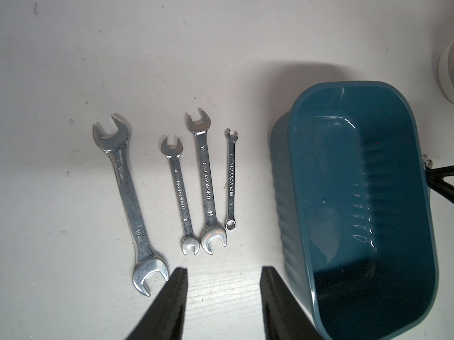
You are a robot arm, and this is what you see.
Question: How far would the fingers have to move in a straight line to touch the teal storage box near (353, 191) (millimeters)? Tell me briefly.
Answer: 246 millimeters, roughly.

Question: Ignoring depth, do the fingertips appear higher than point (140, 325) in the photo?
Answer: Yes.

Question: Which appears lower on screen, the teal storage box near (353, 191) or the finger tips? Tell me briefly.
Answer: The finger tips are lower in the photo.

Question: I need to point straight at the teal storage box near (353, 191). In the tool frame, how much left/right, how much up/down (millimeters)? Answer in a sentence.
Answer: The gripper should go 177 millimeters to the right and 60 millimeters down.

